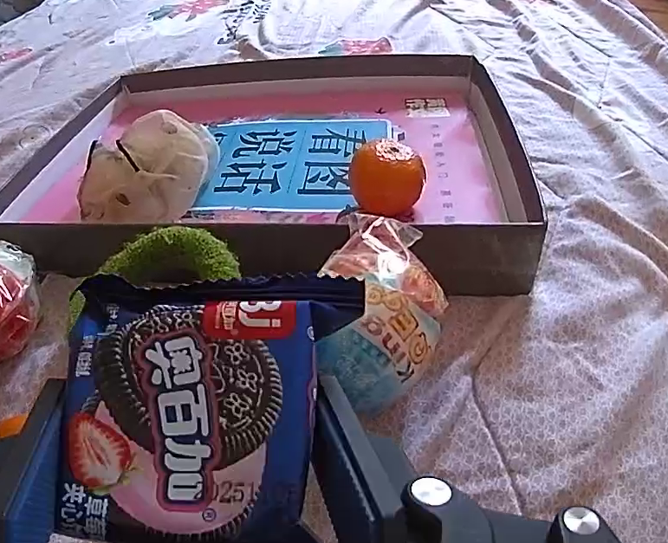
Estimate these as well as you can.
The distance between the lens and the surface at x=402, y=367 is 17.2 centimetres.
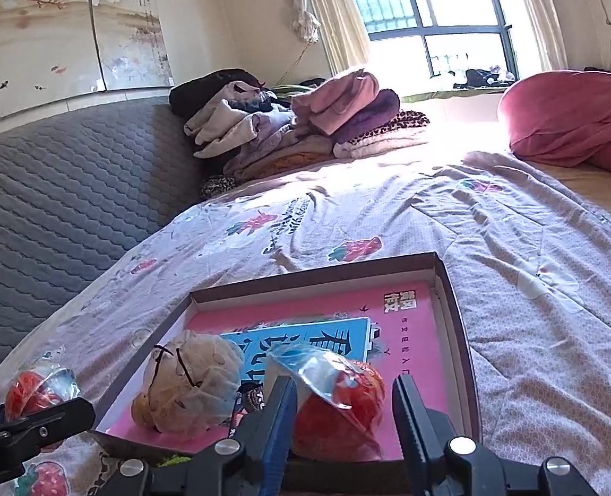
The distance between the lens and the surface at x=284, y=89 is 179.6 centimetres.
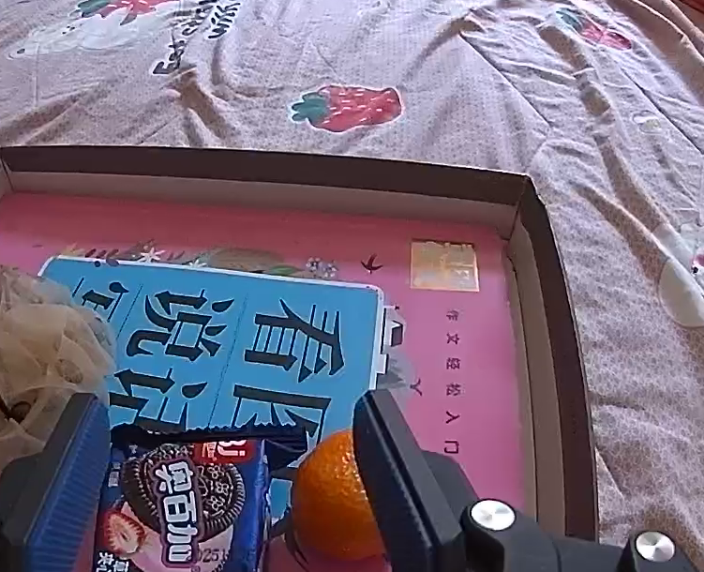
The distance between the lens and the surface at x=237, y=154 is 28.8 centimetres.
